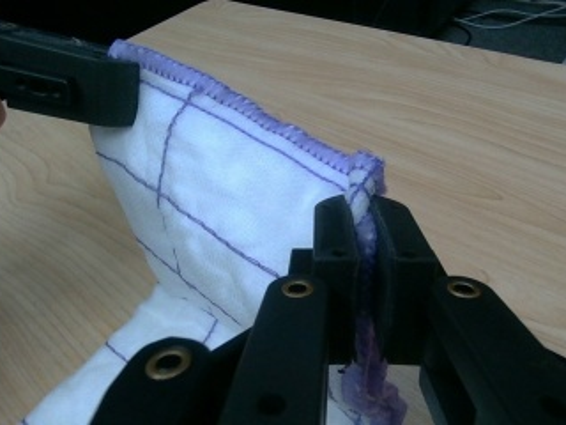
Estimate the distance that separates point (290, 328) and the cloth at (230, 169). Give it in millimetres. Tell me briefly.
They're about 62 millimeters apart.
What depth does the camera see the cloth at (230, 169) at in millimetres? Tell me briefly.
About 112 millimeters.
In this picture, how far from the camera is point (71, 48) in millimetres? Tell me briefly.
133 millimeters from the camera.
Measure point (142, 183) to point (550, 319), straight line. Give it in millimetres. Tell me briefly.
Just about 198 millimeters.
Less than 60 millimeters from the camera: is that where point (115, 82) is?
no
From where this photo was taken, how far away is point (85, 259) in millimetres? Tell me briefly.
271 millimeters, roughly.
